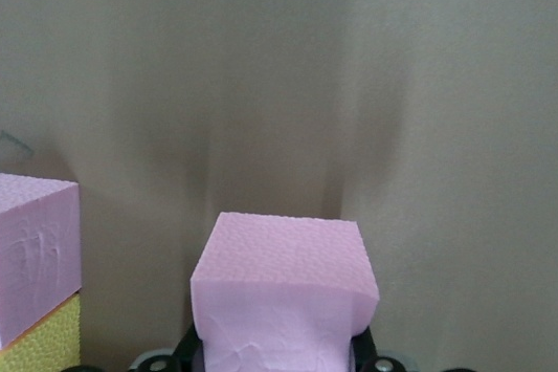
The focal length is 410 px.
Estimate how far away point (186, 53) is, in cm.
19.9
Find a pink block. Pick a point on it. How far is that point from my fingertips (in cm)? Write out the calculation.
Where the fingertips would meet: at (281, 345), depth ~ 16.4 cm
Pink block: at (23, 218), depth ~ 18.3 cm
Forward = object depth - fingertip depth = 18.3 - 16.4 = 1.9 cm
Right of the fingertips ~ -11.8 cm
Down from the fingertips ~ -5.0 cm
Total distance = sqrt(forward**2 + right**2 + down**2) = sqrt(1.9**2 + (-11.8)**2 + (-5.0)**2) = 13.0 cm
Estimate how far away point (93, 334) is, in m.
0.241
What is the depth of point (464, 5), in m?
0.186
